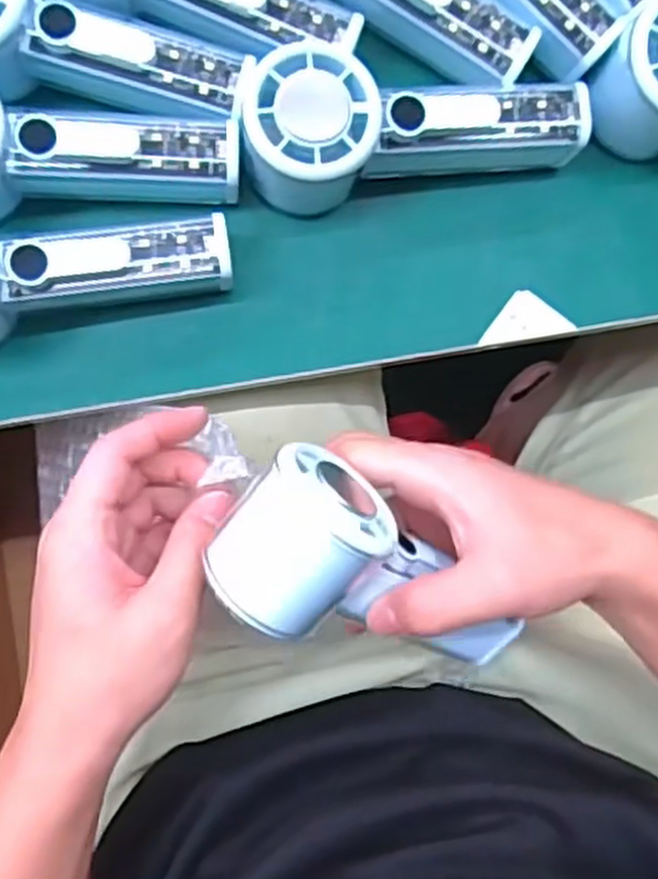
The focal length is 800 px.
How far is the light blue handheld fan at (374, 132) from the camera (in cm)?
36.2
